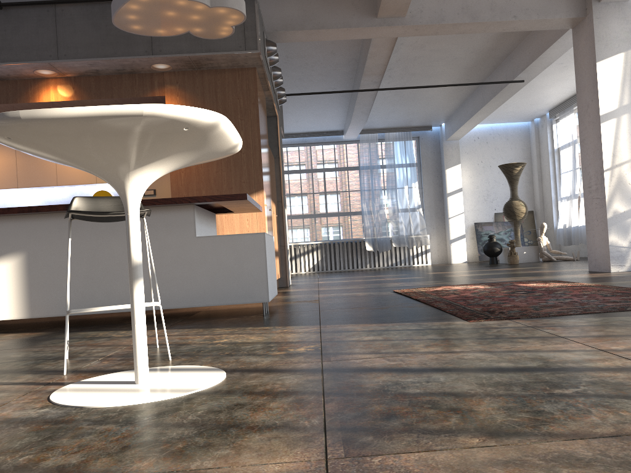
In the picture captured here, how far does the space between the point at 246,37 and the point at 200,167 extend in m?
1.54

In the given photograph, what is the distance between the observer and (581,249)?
1383 centimetres

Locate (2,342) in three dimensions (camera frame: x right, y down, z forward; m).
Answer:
(-2.28, 0.64, 3.70)

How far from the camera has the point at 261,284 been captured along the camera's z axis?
169 inches

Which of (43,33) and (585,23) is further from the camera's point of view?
(585,23)

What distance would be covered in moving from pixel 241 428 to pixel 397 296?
4.01 m

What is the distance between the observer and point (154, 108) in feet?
5.53

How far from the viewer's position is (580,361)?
6.49ft

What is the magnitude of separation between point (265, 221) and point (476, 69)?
21.6ft

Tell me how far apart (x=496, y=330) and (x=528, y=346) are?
0.50 meters

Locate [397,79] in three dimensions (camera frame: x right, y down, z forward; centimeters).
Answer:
(121, -347, 1121)

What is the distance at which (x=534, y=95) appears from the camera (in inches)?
514

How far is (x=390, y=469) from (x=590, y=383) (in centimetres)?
87

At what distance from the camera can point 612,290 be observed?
14.7 ft

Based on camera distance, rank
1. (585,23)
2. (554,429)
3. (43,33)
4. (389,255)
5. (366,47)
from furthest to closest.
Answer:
(389,255) → (366,47) → (585,23) → (43,33) → (554,429)

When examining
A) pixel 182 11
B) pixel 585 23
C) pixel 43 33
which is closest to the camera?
pixel 182 11

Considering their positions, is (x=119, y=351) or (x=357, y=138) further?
(x=357, y=138)

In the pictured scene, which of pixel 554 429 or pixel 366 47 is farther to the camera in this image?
pixel 366 47

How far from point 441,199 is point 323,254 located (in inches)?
150

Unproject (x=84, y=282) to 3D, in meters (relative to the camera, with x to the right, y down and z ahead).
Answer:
(-1.98, 0.27, 4.24)

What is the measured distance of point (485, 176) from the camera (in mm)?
15943

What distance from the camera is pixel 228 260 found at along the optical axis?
429cm

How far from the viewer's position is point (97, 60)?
590 cm
